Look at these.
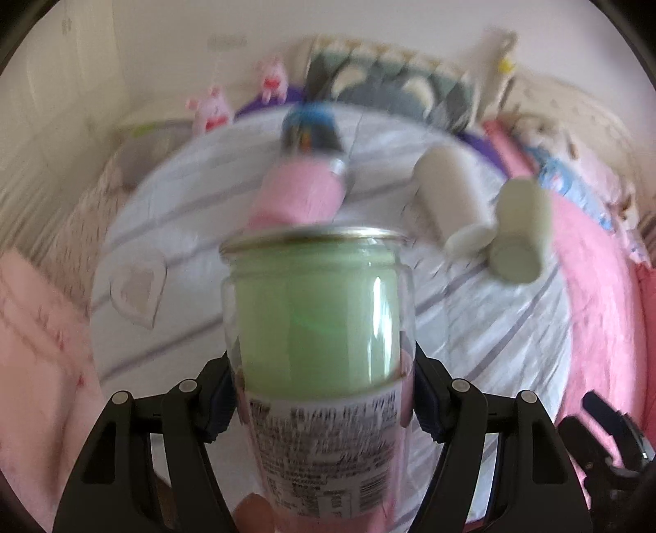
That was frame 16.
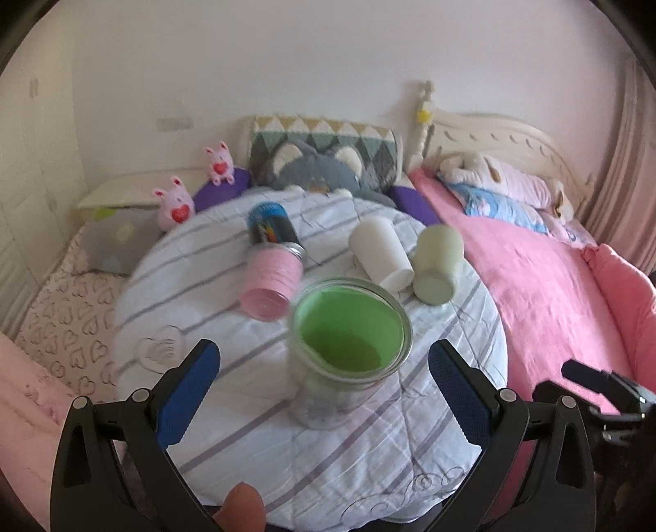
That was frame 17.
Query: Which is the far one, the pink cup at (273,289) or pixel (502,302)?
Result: pixel (502,302)
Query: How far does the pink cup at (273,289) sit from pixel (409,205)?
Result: 782 mm
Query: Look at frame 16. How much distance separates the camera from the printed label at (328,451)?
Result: 57 mm
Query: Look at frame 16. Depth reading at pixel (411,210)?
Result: 243 mm
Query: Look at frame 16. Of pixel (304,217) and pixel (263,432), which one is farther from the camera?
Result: pixel (304,217)
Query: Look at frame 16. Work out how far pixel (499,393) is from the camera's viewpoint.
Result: 143 mm
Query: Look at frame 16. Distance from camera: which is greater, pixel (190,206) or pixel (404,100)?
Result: pixel (404,100)
